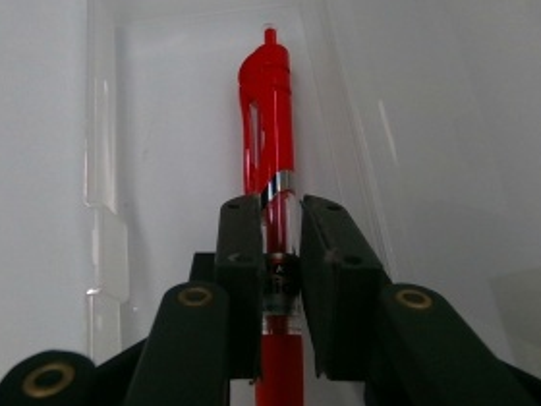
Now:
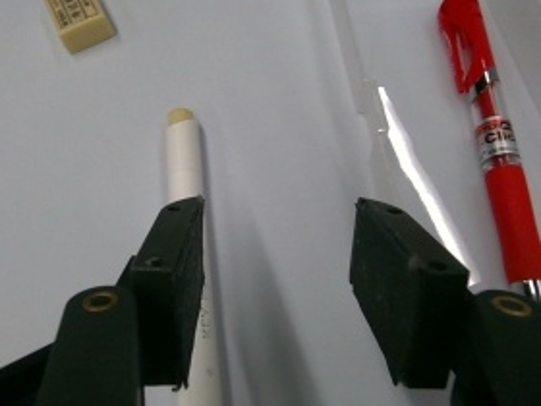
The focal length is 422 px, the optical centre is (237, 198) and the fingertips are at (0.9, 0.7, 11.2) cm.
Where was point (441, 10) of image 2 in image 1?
[241, 72]
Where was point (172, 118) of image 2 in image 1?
out of view
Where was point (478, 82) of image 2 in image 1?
[263, 192]
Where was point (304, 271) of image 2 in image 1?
out of view
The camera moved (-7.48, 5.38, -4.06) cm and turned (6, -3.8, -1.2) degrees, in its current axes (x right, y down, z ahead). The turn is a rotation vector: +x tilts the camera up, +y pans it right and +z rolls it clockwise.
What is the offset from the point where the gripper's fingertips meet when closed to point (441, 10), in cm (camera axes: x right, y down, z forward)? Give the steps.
In image 1: (241, 72)
Lens distortion: small
With the camera's turn undone = (241, 72) rotated by (-6, 3.8, 1.2) degrees = (271, 119)
Disparity in x = 271 - 441 = -170 px
Pixels from centre = 271 - 237 = 34 px
Depth = (focal length * move right - pixels from centre * move ahead) / disparity = (422 * (-7.48) - 34 * (-4.06)) / (-170) = (-3156.56 - (-138.04)) / (-170) = -3018.52 / (-170) = 17.8 cm
Right of the camera = (x - centre x) * depth / focal length = (441 - 237) * 17.8 / 422 = 8.6 cm
Down from the camera = (y - centre y) * depth / focal length = (10 - 198) * 17.8 / 422 = -7.9 cm
Offset = (right, down, depth) - fingertips = (8.6, -7.9, 17.8) - (0.9, 0.7, 11.2) = (7.7, -8.6, 6.6) cm
If I closed now, would that point be between the fingertips? no
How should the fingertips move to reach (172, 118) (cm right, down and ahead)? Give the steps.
In image 1: out of view, so can't triangulate
Depth by eye: about 16.1 cm
Right of the camera = (x - centre x) * depth / focal length = (172 - 237) * 16.1 / 422 = -2.5 cm
Down from the camera = (y - centre y) * depth / focal length = (118 - 198) * 16.1 / 422 = -3.1 cm
Offset = (right, down, depth) - fingertips = (-2.5, -3.1, 16.1) - (0.9, 0.7, 11.2) = (-3.4, -3.8, 4.9) cm
If I closed now, would that point be between the fingertips? no
